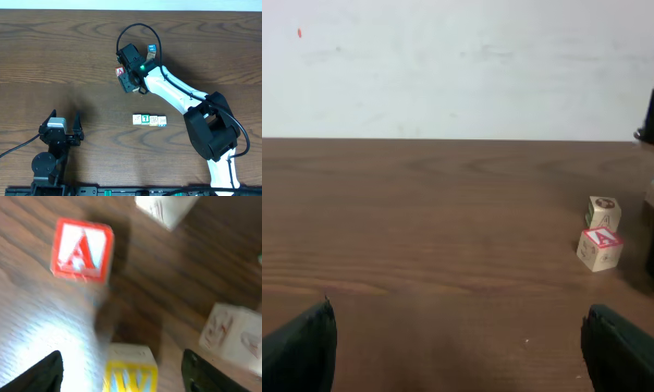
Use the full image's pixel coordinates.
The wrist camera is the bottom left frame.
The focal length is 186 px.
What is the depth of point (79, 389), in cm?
13.5
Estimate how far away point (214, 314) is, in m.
0.13
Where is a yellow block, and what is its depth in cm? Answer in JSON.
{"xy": [131, 376], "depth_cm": 10.4}
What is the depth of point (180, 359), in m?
0.13
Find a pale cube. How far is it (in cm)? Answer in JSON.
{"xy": [243, 338], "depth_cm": 10.3}
